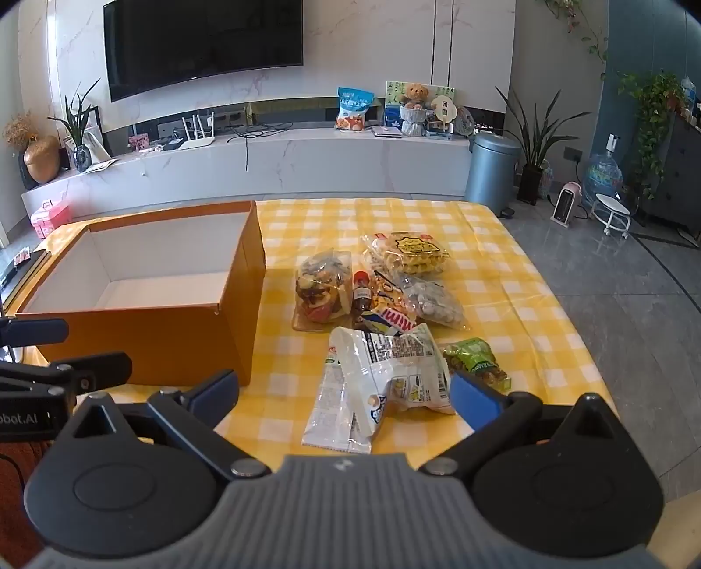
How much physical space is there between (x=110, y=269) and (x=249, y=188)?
1304 mm

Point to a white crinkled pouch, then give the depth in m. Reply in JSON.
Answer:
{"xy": [381, 381], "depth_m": 0.283}

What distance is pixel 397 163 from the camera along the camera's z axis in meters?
1.582

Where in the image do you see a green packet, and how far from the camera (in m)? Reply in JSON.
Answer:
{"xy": [476, 361], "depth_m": 0.325}

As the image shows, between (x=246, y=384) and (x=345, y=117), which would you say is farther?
(x=345, y=117)

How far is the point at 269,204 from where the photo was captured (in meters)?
0.662

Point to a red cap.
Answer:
(361, 278)

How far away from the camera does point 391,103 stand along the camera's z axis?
156.7 centimetres

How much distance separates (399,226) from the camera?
1.934ft

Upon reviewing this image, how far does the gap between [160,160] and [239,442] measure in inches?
68.95

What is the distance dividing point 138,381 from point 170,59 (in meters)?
1.811

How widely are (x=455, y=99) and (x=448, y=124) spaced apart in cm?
19.9

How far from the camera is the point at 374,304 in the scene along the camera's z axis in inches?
14.54

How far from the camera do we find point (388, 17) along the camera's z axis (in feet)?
4.129

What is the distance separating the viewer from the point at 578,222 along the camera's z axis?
1.578 meters

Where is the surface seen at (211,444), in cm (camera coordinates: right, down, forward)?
(-3.0, 3.3, 6.3)

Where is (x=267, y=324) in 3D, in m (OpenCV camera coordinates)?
(-0.099, 0.038, 0.403)

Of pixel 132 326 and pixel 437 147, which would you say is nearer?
pixel 132 326

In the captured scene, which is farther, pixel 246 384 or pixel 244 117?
pixel 244 117

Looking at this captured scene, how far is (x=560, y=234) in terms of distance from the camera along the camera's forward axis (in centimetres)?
144.5
